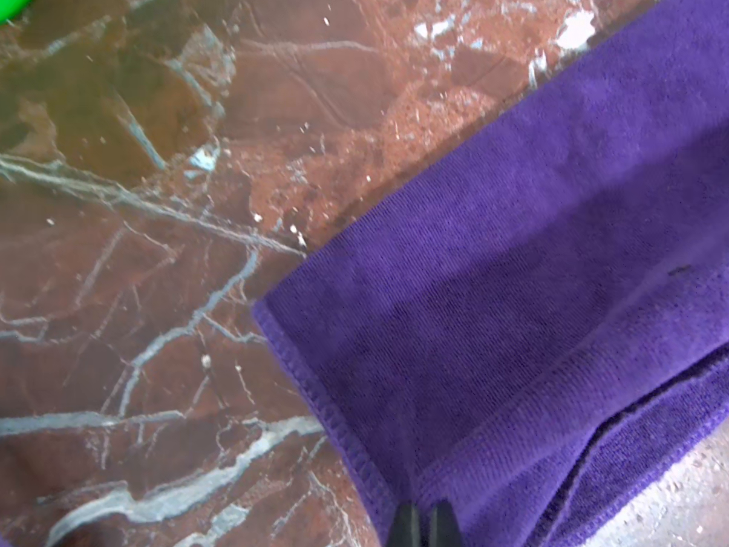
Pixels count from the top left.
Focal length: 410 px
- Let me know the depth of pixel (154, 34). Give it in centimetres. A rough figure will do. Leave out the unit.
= 20
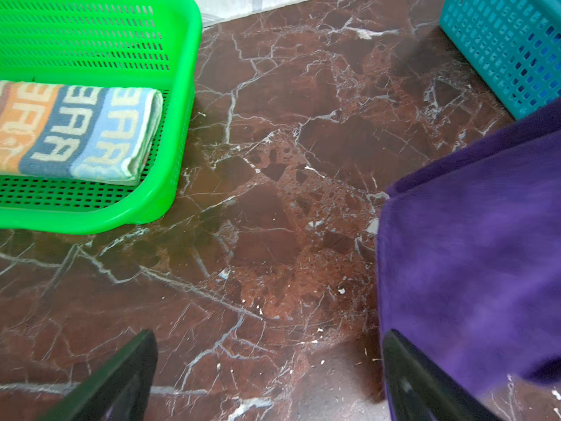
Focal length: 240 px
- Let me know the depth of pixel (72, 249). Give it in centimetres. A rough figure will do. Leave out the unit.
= 25
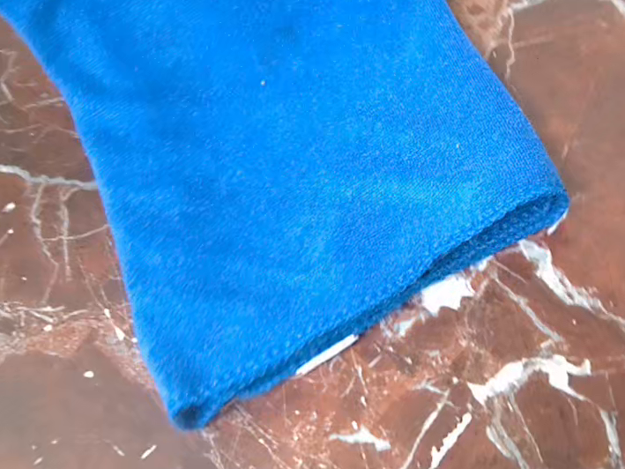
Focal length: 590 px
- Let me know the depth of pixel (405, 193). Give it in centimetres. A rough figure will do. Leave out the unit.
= 23
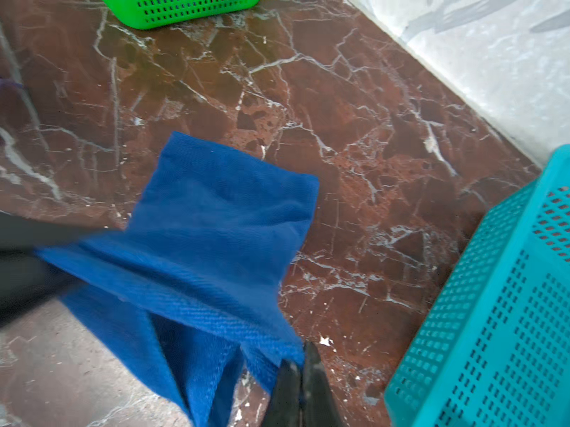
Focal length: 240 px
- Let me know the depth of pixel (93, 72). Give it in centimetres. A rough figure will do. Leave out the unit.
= 31
